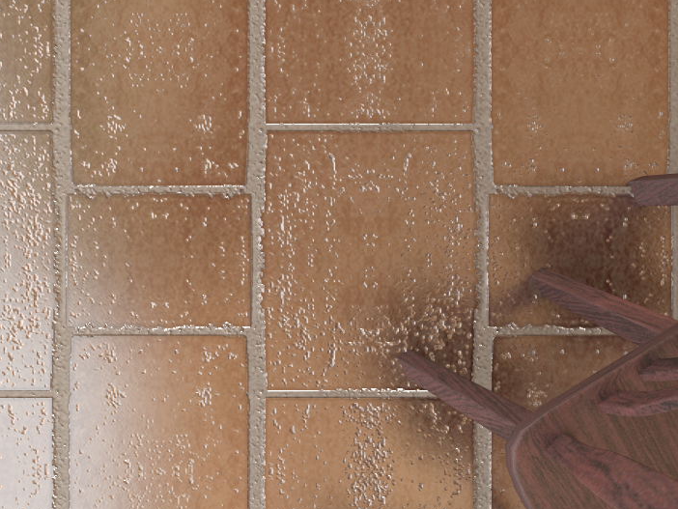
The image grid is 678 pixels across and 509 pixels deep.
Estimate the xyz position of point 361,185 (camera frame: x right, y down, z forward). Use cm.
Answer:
(4, -13, 168)

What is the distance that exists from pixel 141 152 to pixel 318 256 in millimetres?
399

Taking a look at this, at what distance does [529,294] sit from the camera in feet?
5.54

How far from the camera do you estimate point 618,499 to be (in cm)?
46

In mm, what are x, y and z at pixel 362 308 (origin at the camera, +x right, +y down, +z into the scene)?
(46, 106, 1667)

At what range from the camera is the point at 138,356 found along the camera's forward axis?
1.64 metres

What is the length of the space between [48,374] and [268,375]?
43cm

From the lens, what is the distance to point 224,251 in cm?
166

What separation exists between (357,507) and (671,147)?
0.93 metres

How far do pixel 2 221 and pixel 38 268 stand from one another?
115mm

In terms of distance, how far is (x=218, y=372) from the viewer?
165 cm

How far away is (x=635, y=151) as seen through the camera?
1.71 metres

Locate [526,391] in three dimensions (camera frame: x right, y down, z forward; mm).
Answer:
(364, 267, 1676)

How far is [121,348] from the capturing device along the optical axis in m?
1.64

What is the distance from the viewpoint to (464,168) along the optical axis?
5.55ft

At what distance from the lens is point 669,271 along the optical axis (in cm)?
170

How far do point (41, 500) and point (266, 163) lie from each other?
788 millimetres

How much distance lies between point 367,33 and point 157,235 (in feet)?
1.86
